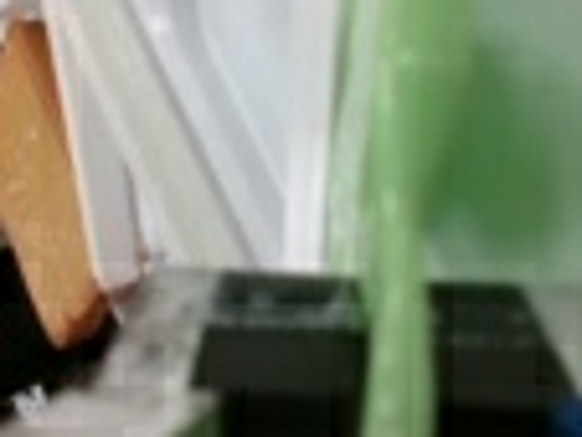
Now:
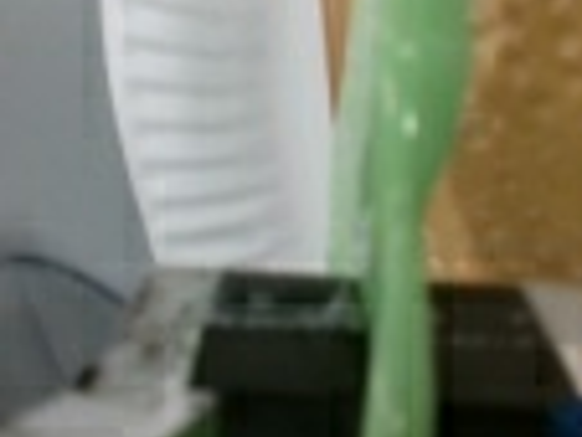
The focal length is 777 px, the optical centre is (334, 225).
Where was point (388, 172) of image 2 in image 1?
moved
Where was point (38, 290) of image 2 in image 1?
out of view
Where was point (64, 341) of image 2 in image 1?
out of view
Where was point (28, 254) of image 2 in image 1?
out of view
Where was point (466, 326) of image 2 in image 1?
on the gripper
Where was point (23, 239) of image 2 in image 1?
out of view
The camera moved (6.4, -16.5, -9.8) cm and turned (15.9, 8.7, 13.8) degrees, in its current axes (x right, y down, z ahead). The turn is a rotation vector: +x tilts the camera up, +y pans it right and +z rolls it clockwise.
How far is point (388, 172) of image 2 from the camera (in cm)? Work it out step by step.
In image 1: it moved, so can't triangulate
Depth ≈ 6.5 cm
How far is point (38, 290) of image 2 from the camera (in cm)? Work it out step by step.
In image 1: out of view, so can't triangulate
Depth ≈ 27.8 cm
